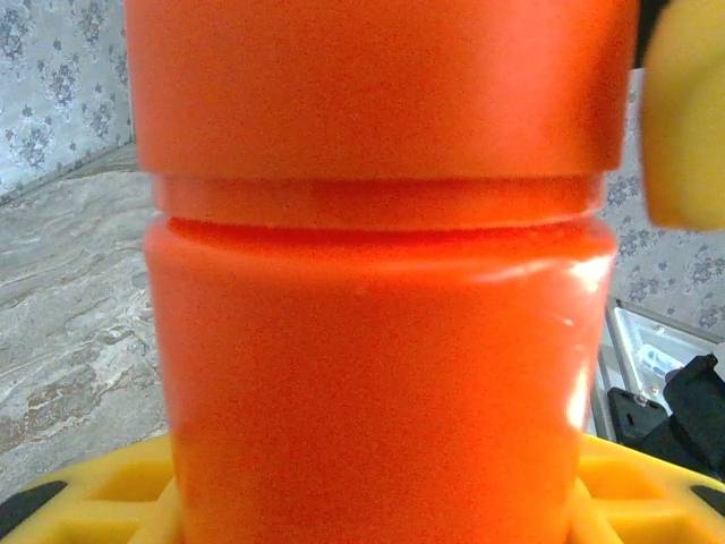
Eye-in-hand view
Would point (116, 399) be farther from the viewpoint than point (599, 296)? True or false?
=> true
Depth estimate for point (116, 180), please. Report lengths in inches.
=> 23.3
What's the distance from my viewpoint to point (566, 397), in inches?
=> 2.0
Tell me the distance from the viewpoint to point (40, 164). Report lengths in inches.
=> 21.9
Check: point (658, 383) nearer than 40 inches to camera? True or false?
=> true
does the camera sit more than 37 inches from point (687, 323)
True or false?
=> false
Checking: how far is point (566, 397) from point (687, 323), in inches?
=> 31.7
